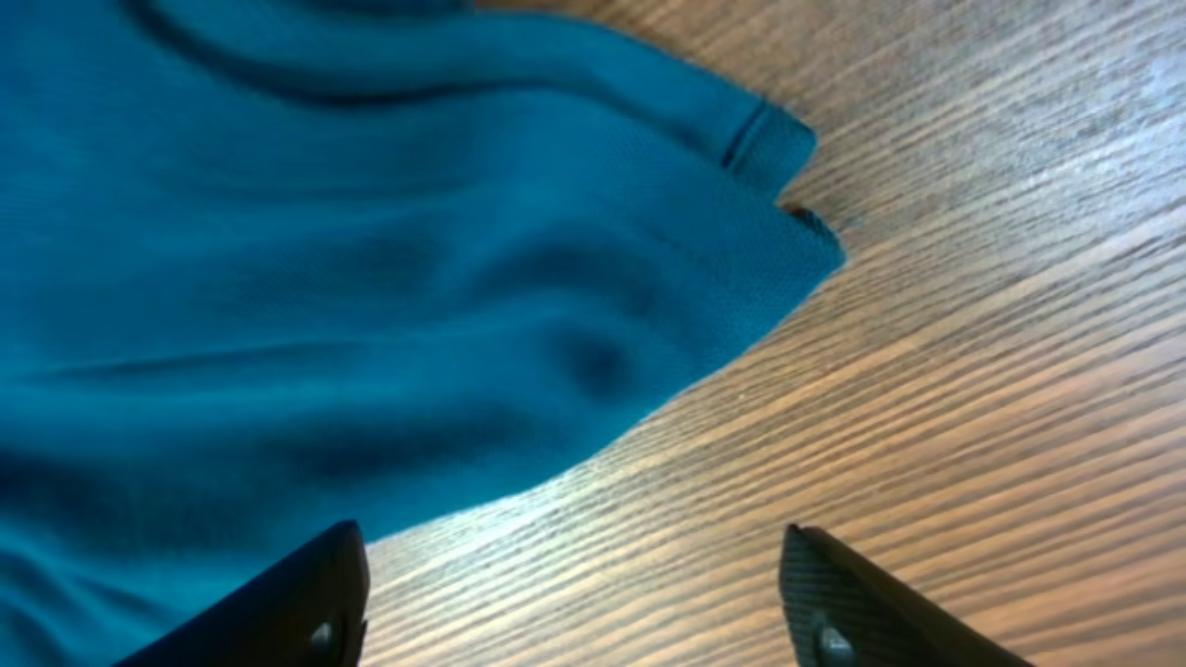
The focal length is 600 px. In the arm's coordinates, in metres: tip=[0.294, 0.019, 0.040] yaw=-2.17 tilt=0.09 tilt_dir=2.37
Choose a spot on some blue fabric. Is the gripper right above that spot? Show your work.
Blue fabric: pixel (397, 232)
Spot straight below the gripper: (591, 382)
Error right in the picture ~ -0.039 m
Error up in the picture ~ 0.035 m
Picture right, in the arm's axes = (cos(yaw), sin(yaw)) = (cos(-2.17), sin(-2.17)) = (-0.564, -0.826)
Picture up, in the arm's axes = (-sin(yaw), cos(yaw)) = (0.826, -0.564)
Move = error right * picture right + error up * picture up = -0.039 * (-0.564, -0.826) + 0.035 * (0.826, -0.564) = (0.051, 0.012) m
Target = tip + move = (0.294, 0.019) + (0.051, 0.012) = (0.345, 0.031) m
Distance to move = sqrt(0.051**2 + 0.012**2) = 0.052 m
Lined up (within 0.02 m)? 0.052 >= 0.02, so no
